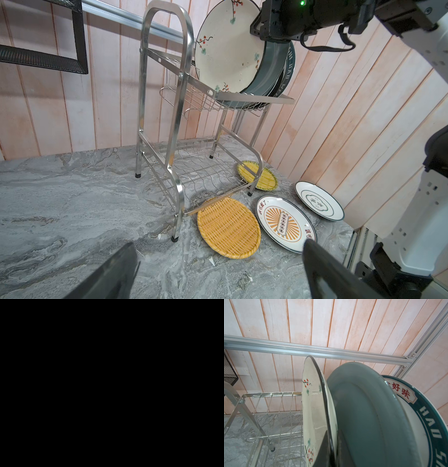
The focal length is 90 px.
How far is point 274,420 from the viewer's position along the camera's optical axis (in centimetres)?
49.6

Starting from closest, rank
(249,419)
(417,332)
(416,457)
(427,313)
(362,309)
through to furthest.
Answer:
1. (416,457)
2. (249,419)
3. (362,309)
4. (427,313)
5. (417,332)

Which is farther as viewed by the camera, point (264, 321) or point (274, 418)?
point (274, 418)

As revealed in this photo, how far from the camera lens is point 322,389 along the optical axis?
80 millimetres

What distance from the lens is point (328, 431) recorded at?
7.1 centimetres

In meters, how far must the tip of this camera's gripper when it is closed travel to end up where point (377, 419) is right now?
0.049

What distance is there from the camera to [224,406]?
1.480 feet

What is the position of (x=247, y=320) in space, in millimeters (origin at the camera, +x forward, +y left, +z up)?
(277, 272, 181)

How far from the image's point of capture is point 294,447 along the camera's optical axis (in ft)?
1.428

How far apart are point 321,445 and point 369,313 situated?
40.3 centimetres

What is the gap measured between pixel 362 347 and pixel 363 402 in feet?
1.143

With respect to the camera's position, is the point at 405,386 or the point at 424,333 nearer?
the point at 405,386

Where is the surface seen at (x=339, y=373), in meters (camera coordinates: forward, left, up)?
(0.169, -0.006, 0.016)

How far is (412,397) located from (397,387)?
0.026m

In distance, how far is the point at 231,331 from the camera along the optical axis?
0.283 meters

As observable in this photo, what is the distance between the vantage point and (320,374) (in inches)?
3.46

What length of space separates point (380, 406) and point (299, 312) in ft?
1.138

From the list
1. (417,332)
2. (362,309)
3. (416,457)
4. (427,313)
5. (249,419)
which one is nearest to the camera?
(416,457)

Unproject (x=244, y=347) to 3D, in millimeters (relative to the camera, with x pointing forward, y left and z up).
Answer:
(284, 286, 104)

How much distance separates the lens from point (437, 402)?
0.407 meters

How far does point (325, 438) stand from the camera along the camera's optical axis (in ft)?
0.263

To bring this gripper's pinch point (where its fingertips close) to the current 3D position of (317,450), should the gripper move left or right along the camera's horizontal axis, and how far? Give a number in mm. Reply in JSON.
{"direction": "left", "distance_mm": 28}

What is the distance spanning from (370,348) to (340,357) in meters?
0.150

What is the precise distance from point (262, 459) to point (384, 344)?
686mm

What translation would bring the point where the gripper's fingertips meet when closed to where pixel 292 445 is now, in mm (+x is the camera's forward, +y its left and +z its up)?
(343, 201, -227)

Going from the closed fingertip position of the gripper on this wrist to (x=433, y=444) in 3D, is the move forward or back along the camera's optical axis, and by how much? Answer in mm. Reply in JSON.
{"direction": "forward", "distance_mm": 24}
